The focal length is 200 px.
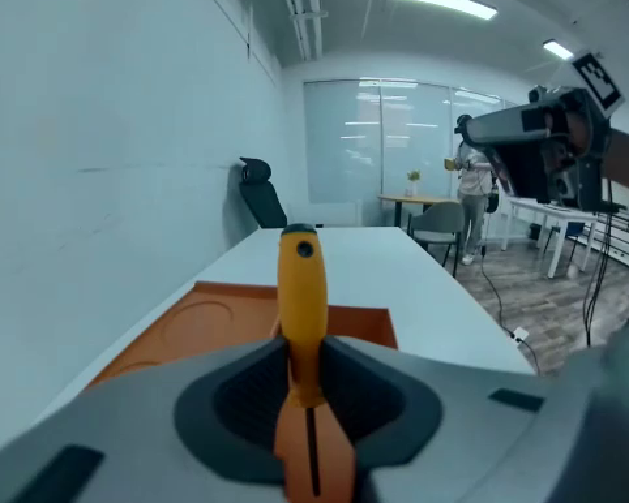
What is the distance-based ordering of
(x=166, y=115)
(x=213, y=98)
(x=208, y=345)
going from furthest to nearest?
(x=213, y=98) → (x=166, y=115) → (x=208, y=345)

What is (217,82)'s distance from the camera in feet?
2.648

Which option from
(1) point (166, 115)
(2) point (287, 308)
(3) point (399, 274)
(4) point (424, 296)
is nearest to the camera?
(2) point (287, 308)

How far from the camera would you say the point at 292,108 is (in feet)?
7.850

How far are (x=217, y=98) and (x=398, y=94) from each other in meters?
2.718

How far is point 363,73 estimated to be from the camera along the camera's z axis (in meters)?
2.178

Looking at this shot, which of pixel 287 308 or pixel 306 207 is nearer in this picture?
pixel 287 308

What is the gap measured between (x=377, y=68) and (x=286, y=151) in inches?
73.93

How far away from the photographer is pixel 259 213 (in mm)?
1077

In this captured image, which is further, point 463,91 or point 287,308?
point 463,91

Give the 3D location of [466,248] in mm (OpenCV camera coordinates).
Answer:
(1841, -21, 2069)

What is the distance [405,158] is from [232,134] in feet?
8.307

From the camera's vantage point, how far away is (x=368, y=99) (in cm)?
234.4

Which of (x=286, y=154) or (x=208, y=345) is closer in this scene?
(x=208, y=345)

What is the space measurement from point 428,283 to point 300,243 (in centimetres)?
36.7

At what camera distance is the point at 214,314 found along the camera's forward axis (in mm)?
210

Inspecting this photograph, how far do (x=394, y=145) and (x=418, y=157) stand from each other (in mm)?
411

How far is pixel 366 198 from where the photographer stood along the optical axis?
9.440ft

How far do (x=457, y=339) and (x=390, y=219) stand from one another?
2983mm

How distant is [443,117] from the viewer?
2356 millimetres

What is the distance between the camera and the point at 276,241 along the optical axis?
672 mm

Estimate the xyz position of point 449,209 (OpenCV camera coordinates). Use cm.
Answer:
(109.0, -33.0, 139.8)

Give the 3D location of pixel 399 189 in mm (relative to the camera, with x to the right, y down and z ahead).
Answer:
(1314, -937, 2802)
